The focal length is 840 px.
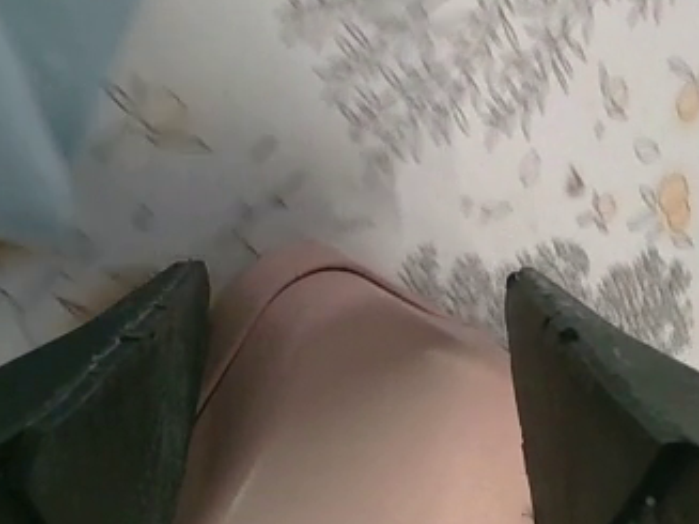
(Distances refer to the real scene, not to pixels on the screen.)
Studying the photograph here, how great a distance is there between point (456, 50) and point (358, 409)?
0.07 metres

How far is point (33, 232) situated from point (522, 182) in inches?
4.13

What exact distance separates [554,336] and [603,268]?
104 mm

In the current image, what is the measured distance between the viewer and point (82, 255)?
5.57 inches

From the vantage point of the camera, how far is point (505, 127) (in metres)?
0.18

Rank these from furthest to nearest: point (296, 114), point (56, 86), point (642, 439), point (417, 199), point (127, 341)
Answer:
point (417, 199), point (296, 114), point (56, 86), point (127, 341), point (642, 439)

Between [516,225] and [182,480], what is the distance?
92mm

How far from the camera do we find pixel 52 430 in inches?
3.15

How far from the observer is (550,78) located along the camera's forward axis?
181 mm

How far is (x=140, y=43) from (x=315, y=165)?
0.04 metres

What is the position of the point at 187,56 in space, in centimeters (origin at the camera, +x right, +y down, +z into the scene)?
(-2.7, -3.5, 13.9)

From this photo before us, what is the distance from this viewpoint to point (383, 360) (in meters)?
0.15

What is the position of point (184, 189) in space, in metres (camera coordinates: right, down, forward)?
(-0.029, -0.013, 0.147)

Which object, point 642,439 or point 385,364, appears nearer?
point 642,439

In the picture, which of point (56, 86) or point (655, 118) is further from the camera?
point (655, 118)

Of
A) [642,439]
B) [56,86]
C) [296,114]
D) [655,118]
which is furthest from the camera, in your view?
[655,118]

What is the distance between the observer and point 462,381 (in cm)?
15.7

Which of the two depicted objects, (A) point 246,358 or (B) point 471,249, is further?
(B) point 471,249

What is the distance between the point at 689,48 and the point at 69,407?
6.87 inches

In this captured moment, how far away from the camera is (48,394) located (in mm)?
88

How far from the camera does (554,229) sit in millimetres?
198

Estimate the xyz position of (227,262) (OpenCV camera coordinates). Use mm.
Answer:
(-23, 0, 156)

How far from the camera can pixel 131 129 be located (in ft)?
0.45
